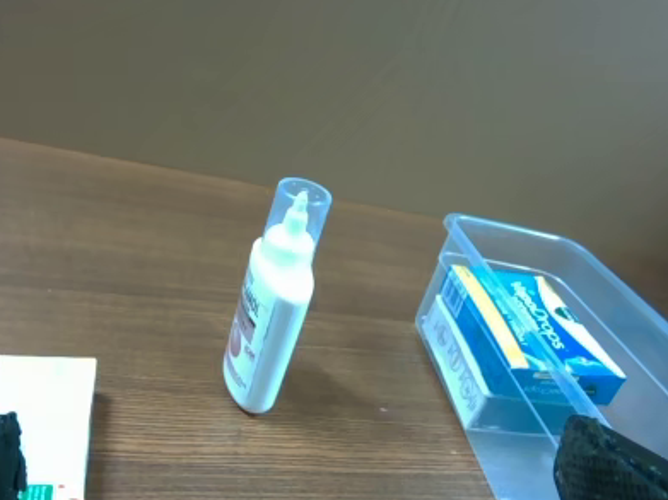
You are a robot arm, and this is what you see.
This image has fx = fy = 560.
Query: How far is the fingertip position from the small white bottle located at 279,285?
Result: 0.19 m.
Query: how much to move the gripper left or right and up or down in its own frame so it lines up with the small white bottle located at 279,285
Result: Left: 0.01 m; down: 0.07 m.
